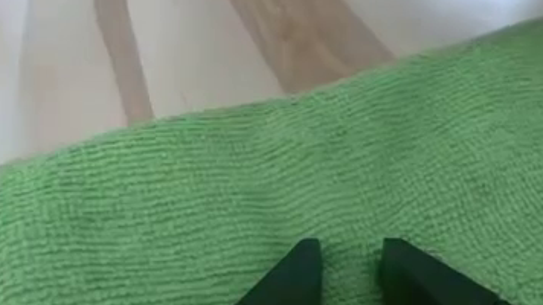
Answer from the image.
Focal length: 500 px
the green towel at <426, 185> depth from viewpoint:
113 millimetres.
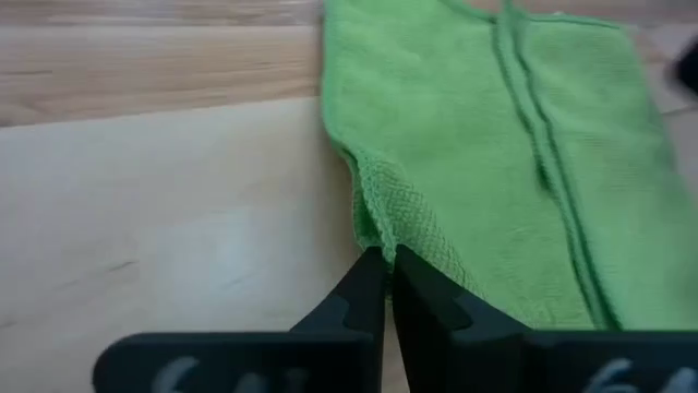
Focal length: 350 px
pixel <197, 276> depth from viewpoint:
105 millimetres.
